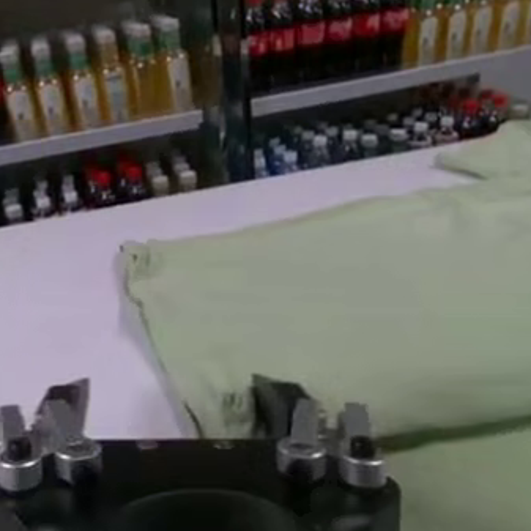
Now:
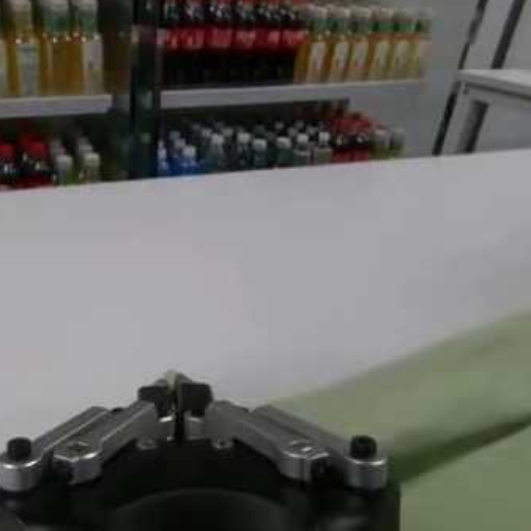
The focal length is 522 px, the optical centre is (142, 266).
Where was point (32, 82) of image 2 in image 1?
[122, 109]
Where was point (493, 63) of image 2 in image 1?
out of view
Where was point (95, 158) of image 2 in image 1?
[191, 175]
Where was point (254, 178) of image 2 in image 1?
[333, 174]
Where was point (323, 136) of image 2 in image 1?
[447, 121]
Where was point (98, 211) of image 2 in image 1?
[157, 226]
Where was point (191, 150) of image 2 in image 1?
[292, 155]
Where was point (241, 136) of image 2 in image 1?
[348, 133]
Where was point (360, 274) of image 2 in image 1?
[450, 269]
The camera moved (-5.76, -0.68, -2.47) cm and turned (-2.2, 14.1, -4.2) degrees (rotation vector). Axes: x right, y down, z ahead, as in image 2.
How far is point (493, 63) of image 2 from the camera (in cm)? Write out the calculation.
Match in image 1: out of view, so can't triangulate
Depth ≈ 237.7 cm
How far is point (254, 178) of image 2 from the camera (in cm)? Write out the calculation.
Match in image 1: (333, 174)
Lens distortion: small
Corrected for the turn = (333, 174) rotated by (2.2, -14.1, 4.2) degrees = (204, 168)
Shift in x = 204 - 254 = -50 px
Pixels from centre = 204 - 142 = 62 px
Depth = (focal length * move right - pixels from centre * move ahead) / shift = (522 * (-5.76) - 62 * (-2.47)) / (-50) = (-3006.72 - (-153.14)) / (-50) = -2853.58 / (-50) = 57.1 cm
